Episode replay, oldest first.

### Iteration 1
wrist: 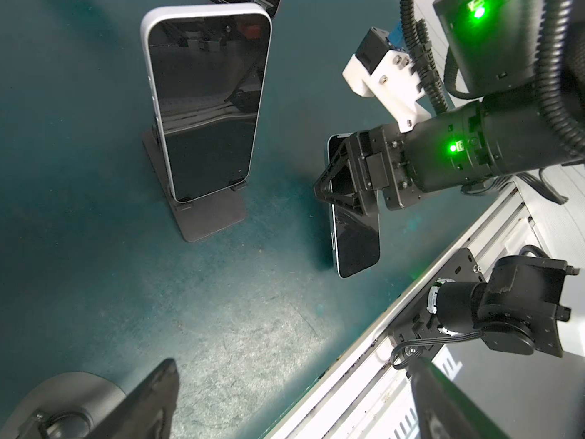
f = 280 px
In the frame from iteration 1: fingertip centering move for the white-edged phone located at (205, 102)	Left: 2.1 inches, up: 2.7 inches

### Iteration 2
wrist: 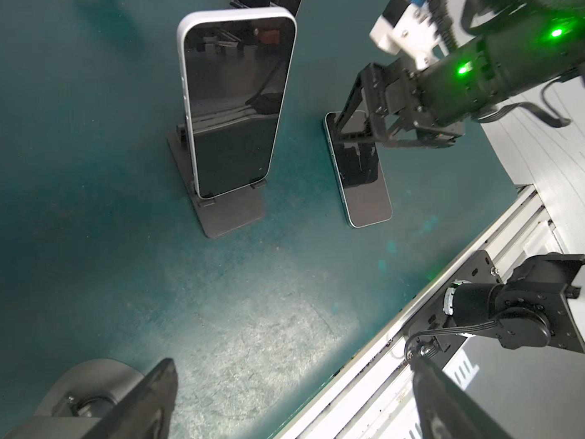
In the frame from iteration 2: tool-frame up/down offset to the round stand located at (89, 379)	Down: 5.1 inches
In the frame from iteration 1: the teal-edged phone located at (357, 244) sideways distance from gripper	Right: 3.1 inches

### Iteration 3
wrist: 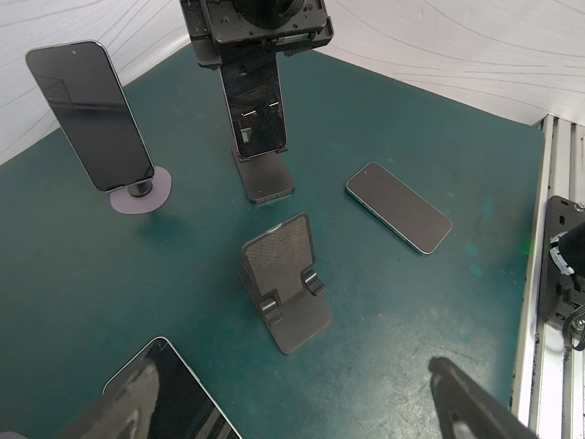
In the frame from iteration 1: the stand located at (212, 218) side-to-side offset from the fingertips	Left: 3.2 inches

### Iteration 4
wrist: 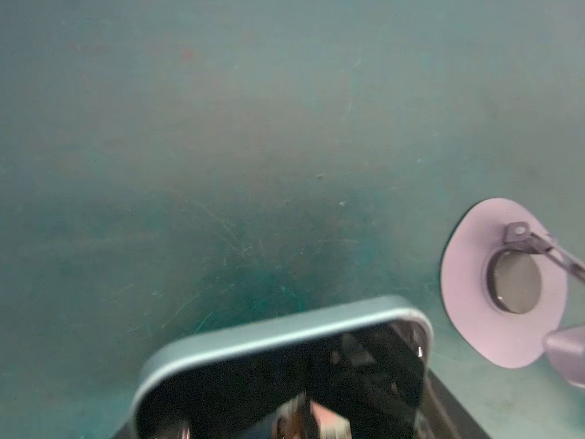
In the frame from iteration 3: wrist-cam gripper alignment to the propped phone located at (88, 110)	Left: 8.6 inches, up: 1.9 inches
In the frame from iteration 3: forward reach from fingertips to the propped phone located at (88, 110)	10.2 inches
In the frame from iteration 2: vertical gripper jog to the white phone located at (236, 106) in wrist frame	Up: 2.5 inches
